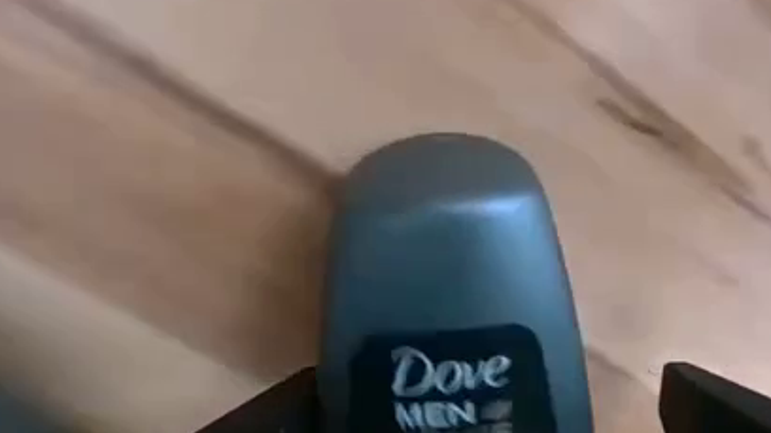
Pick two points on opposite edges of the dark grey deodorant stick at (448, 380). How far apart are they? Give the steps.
Actual size: about 3.8 cm
Edge pixels: (320, 385), (584, 375)
Apparent size = sqrt((584 - 320)^2 + (385 - 375)^2) = 264 px
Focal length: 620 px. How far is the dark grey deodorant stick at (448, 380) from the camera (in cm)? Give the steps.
Depth = focal length * actual size / apparent size = 620 * 3.8 / 264 = 8.9 cm
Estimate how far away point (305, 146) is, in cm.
9.5
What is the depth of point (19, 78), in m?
0.09
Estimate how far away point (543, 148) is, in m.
0.10
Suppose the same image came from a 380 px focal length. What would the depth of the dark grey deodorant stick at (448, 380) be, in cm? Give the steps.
Depth = focal length * actual size / apparent size = 380 * 3.8 / 264 = 5.5 cm
